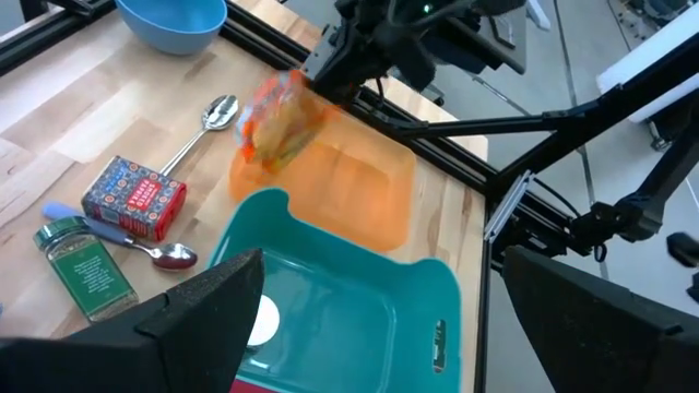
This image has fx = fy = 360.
[INFO] required TCP move to reach the snack bag near (287, 114): Left 81 millimetres, up 12 millimetres, forward 293 millimetres
